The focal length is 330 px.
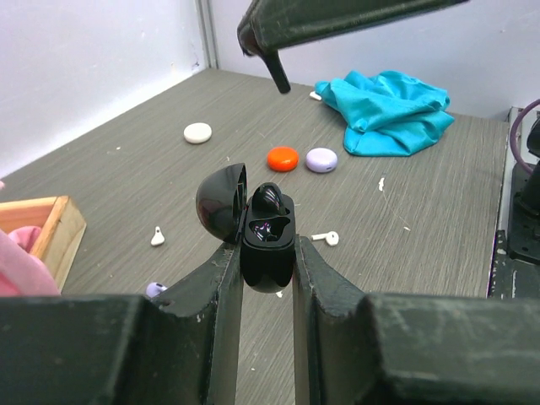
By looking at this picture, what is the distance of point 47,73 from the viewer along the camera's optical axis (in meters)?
0.58

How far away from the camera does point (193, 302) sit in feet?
0.24

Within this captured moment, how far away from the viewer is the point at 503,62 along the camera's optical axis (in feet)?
1.93

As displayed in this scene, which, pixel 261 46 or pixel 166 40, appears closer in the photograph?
pixel 261 46

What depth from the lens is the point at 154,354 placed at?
0.04 meters

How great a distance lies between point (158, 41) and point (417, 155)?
622mm

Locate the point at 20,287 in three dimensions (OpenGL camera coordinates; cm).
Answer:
(-16.9, -5.7, -22.2)

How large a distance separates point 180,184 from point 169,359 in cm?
47.3

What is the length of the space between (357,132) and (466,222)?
232mm

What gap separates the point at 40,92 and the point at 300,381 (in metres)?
0.69

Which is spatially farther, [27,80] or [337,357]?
[27,80]

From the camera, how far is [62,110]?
2.041ft

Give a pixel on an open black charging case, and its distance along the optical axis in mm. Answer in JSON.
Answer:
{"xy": [268, 263], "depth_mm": 119}

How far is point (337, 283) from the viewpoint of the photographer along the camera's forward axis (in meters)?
0.09

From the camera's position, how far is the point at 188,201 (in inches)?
18.69

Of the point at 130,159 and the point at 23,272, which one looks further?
the point at 130,159

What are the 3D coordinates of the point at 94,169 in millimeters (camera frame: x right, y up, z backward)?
(-293, 58, -547)

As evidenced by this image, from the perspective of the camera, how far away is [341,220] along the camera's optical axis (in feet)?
1.41
